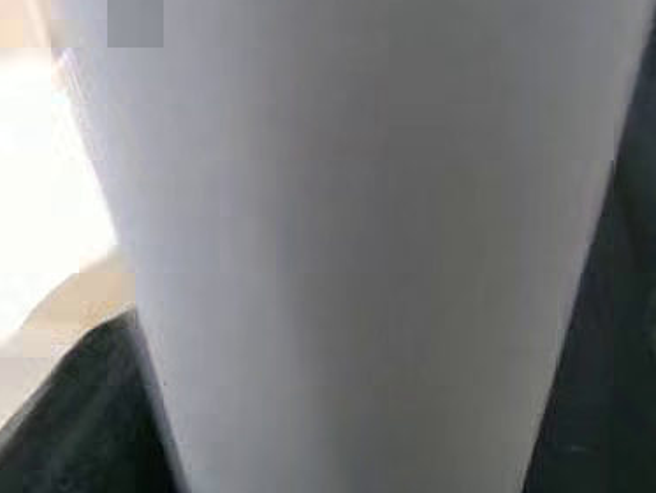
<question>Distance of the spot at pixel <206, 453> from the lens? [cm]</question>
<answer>Somewhere near 6.6 centimetres.</answer>
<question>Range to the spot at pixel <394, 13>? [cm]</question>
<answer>About 3.8 centimetres.</answer>
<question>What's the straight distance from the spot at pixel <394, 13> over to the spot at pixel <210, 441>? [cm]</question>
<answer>Looks like 4.2 centimetres.</answer>
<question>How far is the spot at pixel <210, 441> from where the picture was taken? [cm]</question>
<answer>That's 6.4 centimetres.</answer>
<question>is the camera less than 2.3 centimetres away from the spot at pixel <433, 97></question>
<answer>No.</answer>
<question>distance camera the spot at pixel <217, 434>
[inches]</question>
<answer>2.4 inches, roughly.</answer>
